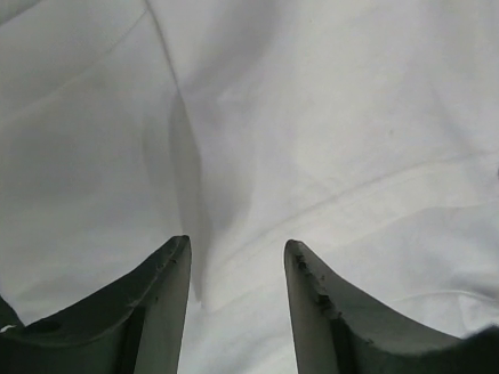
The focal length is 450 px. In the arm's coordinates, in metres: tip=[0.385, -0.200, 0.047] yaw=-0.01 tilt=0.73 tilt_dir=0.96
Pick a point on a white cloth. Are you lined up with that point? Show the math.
White cloth: pixel (252, 83)
Going straight down, the gripper lands at: (202, 224)
Error right in the image ≈ 0.020 m
Error up in the image ≈ 0.054 m
Image right, in the arm's axes = (cos(yaw), sin(yaw)) = (cos(-0.01), sin(-0.01)) = (1.000, -0.010)
Image up, in the arm's axes = (-sin(yaw), cos(yaw)) = (0.010, 1.000)
Move = error right × image right + error up × image up = 0.020 × (1.000, -0.010) + 0.054 × (0.010, 1.000) = (0.021, 0.054) m
New position = tip + move = (0.385, -0.200) + (0.021, 0.054) = (0.406, -0.146) m
Distance to move = √(0.021² + 0.054²) = 0.058 m
Lined up (within 0.02 m)? 0.058 ≥ 0.02, so no
